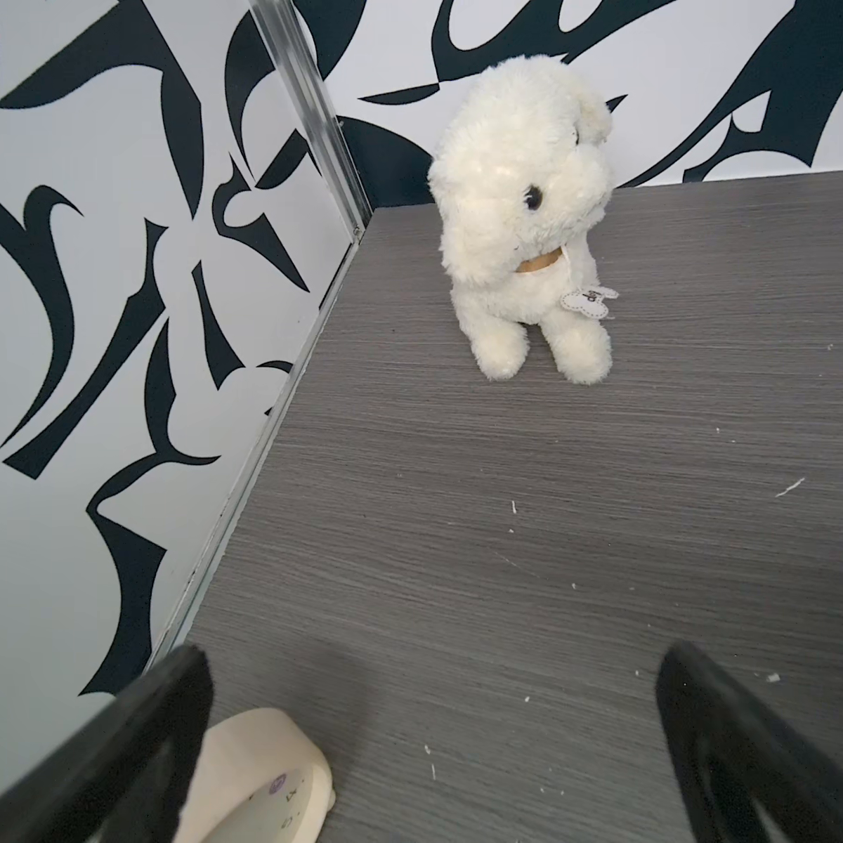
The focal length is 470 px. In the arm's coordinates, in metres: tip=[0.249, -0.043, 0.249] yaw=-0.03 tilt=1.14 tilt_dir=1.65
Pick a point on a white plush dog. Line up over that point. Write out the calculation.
White plush dog: pixel (525, 218)
Going straight down, the gripper lands at: (519, 754)
Offset right in the image ≈ 0.047 m
Offset up in the image ≈ 0.246 m
Image right, in the arm's axes = (cos(yaw), sin(yaw)) = (cos(-0.03), sin(-0.03)) = (1.000, -0.030)
Image up, in the arm's axes = (-sin(yaw), cos(yaw)) = (0.030, 1.000)
Move = offset right × image right + offset up × image up = 0.047 × (1.000, -0.030) + 0.246 × (0.030, 1.000) = (0.054, 0.245) m
Target = tip + move = (0.249, -0.043) + (0.054, 0.245) = (0.303, 0.202) m
Length of the move = √(0.054² + 0.245²) = 0.251 m
Lined up before moving (within 0.02 m)? 0.251 ≥ 0.02, so no
